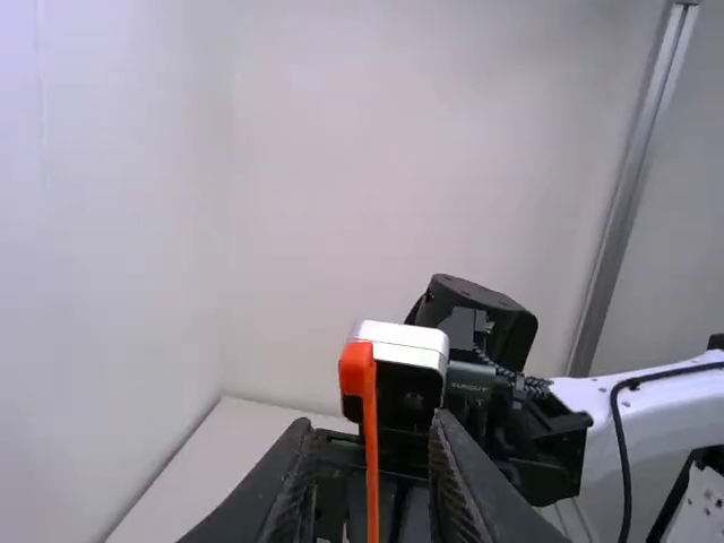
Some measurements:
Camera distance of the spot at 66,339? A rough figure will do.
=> 55cm
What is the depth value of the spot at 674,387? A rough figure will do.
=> 33cm
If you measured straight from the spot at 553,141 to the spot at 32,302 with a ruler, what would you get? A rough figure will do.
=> 86cm
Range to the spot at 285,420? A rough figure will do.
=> 102cm
